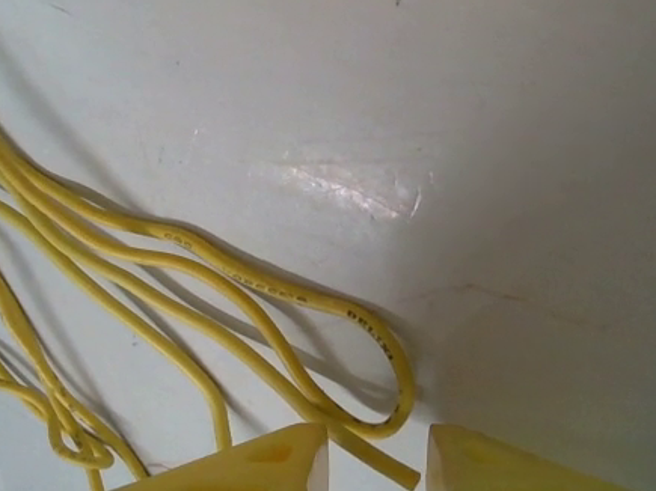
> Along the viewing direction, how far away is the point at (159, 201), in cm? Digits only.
10.9
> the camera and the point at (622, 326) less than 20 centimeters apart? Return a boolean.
true
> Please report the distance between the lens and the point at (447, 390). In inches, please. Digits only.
3.7
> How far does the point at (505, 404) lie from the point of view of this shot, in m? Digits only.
0.090
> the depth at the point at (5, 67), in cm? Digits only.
11.4
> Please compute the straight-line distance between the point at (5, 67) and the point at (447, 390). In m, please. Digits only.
0.100
